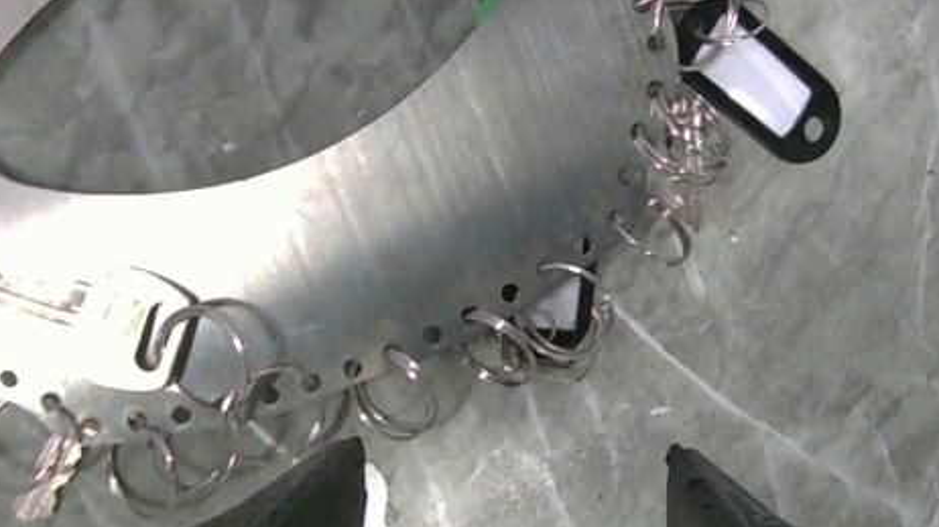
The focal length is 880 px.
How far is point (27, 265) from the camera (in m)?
0.184
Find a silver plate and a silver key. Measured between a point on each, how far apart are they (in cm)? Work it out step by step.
Silver plate: at (377, 239), depth ≈ 19.4 cm
Silver key: at (35, 505), depth ≈ 19.7 cm
Difference across the image ≈ 9.8 cm
Depth difference = 19.7 - 19.4 = 0.3 cm
Straight-line distance = √(difference across the image² + depth difference²) = √(9.8² + 0.3²) = 9.8 cm
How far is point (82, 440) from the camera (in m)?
0.193
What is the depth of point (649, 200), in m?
0.208
